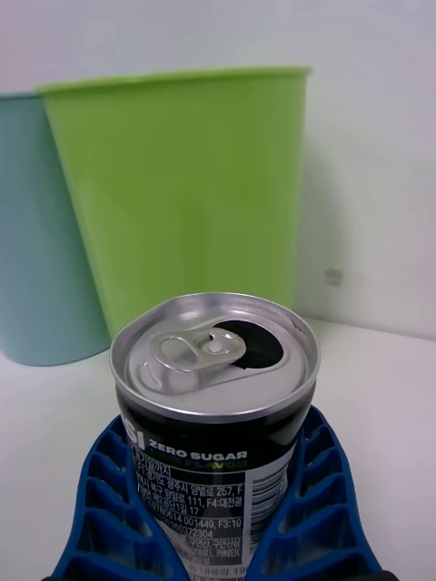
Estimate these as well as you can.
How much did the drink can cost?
Can't tell from the photo

From the camera, how far is the green bin at (x=181, y=200)? A rough figure will do. Answer in a sentence.
The estimated depth of the green bin at (x=181, y=200) from the camera is 18 cm.

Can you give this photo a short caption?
Opened drink can near two bins

How much farther from the camera is point (x=344, y=293) than the light blue bin at (x=40, y=228)? A rough figure will do. Answer in a sentence.
From the camera, point (x=344, y=293) is more distant than the light blue bin at (x=40, y=228) by 7 cm.

Calculate the distance from the green bin at (x=181, y=200) to point (x=20, y=123). A rough figure will do. Answer in a sentence.
In the real scene, the green bin at (x=181, y=200) and point (x=20, y=123) are separated by 14 cm, point to point.

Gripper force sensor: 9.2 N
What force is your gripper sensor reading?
My gripper force sensor reads 9.2 N.

How far is the light blue bin at (x=40, y=228) from point (x=344, y=293)? A rough figure will do. Answer in a sentence.
The distance of the light blue bin at (x=40, y=228) from point (x=344, y=293) is about 27 cm.

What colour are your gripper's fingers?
My gripper's fingers are dark blue.

